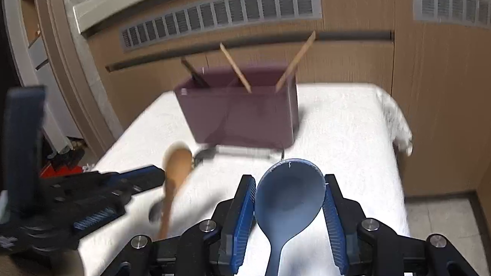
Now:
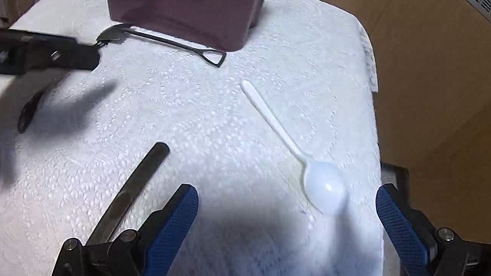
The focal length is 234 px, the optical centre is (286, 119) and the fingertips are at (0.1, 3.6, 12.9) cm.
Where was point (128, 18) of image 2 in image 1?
[209, 140]
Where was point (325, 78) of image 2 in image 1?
[353, 147]
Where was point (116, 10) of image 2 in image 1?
[199, 136]
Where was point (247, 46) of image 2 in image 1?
[296, 141]
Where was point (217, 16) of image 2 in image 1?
[270, 131]
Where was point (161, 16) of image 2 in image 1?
[232, 135]
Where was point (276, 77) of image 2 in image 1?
[318, 158]
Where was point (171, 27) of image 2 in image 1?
[242, 142]
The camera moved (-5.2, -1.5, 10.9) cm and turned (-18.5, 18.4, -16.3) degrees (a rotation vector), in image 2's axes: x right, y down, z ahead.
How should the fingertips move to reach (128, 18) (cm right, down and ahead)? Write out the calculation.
In image 1: (209, 140)
Lens distortion: too large to triangulate
Estimated depth ≈ 19.7 cm
Right of the camera ≈ -17.5 cm
Down from the camera ≈ -11.2 cm
Offset = (right, down, depth) − fingertips = (-17.5, -11.2, 19.7) − (0.1, 3.6, 12.9) = (-17.6, -14.8, 6.8) cm
Would the fingertips close on that exact spot? no
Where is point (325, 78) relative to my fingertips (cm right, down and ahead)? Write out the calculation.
In image 1: (353, 147)
Lens distortion: small
Without the rotation = (353, 147) rotated by (18.5, -18.4, 16.3) degrees = (277, 78)
Disparity in x = 277 − 325 = -48 px
Pixels from centre = 277 − 286 = -9 px
Depth = (focal length × move right − pixels from centre × move ahead) / disparity = (234 × (-5.2) − (-9) × 10.9) / (-48) = (-1216.8 − (-98.1)) / (-48) = -1118.7 / (-48) = 23.3 cm
Right of the camera = (x − centre x) × depth / focal length = (325 − 286) × 23.3 / 234 = 3.9 cm
Down from the camera = (y − centre y) × depth / focal length = (78 − 119) × 23.3 / 234 = -4.1 cm
Offset = (right, down, depth) − fingertips = (3.9, -4.1, 23.3) − (0.1, 3.6, 12.9) = (3.8, -7.7, 10.4) cm
Would the fingertips close on that exact spot? no
